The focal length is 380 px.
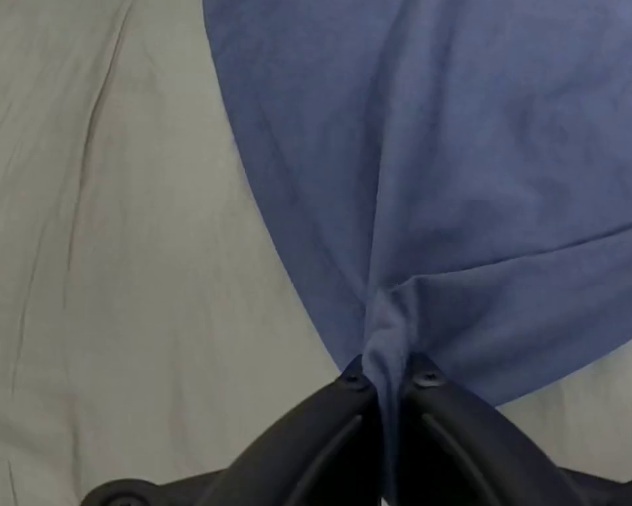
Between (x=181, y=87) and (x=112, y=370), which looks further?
(x=181, y=87)

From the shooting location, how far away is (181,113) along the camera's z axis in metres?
0.203

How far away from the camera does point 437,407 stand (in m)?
0.079

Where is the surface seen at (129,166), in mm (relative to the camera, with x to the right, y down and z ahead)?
(-107, -44, 195)

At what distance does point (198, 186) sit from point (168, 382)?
0.094 metres

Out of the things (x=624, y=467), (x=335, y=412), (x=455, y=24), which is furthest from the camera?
(x=455, y=24)

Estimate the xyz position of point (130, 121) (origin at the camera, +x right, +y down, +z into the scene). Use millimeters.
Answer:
(-117, -75, 207)

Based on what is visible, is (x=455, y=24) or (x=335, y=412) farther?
(x=455, y=24)

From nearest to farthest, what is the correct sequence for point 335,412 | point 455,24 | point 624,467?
point 335,412, point 624,467, point 455,24

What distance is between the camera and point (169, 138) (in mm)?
198

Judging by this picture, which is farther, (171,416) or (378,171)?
(378,171)

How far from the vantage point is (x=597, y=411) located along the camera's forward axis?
13.0 centimetres

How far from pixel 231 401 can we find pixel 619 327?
0.179 meters

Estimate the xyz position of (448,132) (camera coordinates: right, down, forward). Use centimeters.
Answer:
(6.7, -6.1, 17.7)

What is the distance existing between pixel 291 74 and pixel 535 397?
21.1cm

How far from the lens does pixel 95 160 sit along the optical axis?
201mm

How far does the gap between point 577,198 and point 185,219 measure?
0.200m

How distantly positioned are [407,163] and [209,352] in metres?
0.124

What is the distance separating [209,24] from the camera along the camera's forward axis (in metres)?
0.232

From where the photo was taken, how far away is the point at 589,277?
0.146 meters

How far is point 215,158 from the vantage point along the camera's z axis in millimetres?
189

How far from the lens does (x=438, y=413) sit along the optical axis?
3.03 inches
